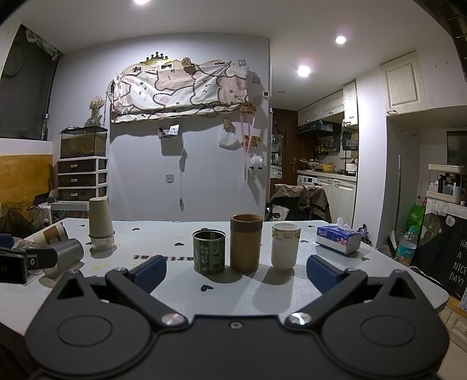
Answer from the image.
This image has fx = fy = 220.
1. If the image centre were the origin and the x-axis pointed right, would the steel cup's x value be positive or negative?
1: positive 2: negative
2
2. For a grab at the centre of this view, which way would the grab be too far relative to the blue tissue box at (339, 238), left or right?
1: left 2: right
1
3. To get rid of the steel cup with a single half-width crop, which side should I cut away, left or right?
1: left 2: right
1
